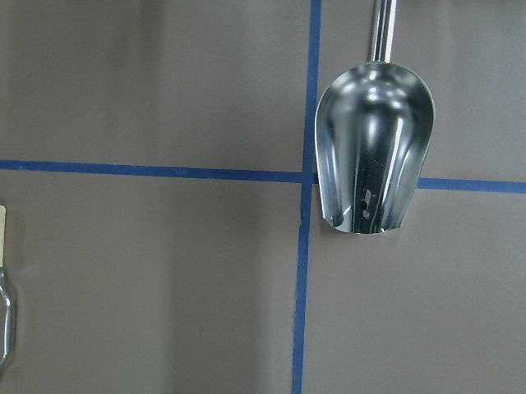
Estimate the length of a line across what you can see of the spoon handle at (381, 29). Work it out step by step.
Physical size ≈ 1.9 cm
Edges: (372, 29), (393, 31)
Size in the image = sqrt((393 - 372)^2 + (31 - 29)^2) = 21 px
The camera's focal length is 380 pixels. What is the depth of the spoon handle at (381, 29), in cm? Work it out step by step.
Depth = focal length * physical size / size in the image = 380 * 1.9 / 21 = 34.4 cm
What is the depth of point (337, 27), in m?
0.362
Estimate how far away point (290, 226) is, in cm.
36.1
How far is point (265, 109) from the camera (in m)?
0.366
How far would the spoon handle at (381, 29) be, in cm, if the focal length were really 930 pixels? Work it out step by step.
Depth = focal length * physical size / size in the image = 930 * 1.9 / 21 = 84.1 cm
